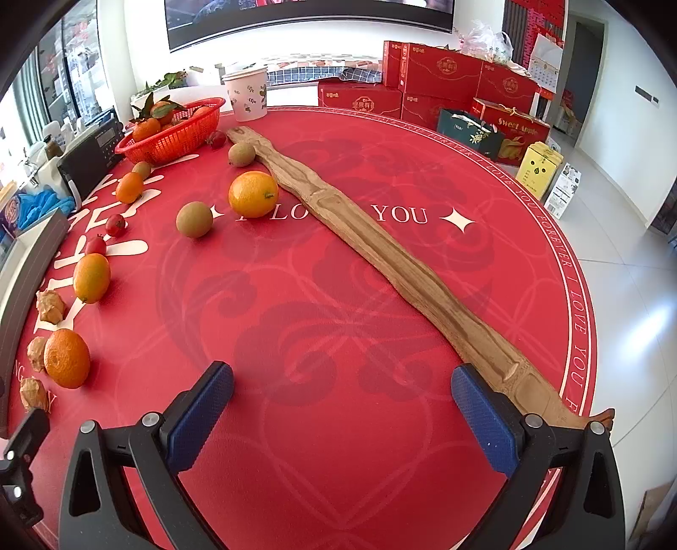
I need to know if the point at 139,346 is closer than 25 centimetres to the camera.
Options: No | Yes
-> Yes
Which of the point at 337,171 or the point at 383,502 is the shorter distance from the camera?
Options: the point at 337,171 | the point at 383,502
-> the point at 383,502
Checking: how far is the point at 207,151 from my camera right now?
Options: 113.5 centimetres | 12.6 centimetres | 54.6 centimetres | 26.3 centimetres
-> 26.3 centimetres
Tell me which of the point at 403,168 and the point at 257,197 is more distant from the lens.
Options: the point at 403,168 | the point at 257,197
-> the point at 403,168
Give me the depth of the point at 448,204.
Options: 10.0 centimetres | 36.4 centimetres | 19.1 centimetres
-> 19.1 centimetres
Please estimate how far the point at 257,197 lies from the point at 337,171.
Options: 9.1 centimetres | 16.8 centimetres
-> 9.1 centimetres
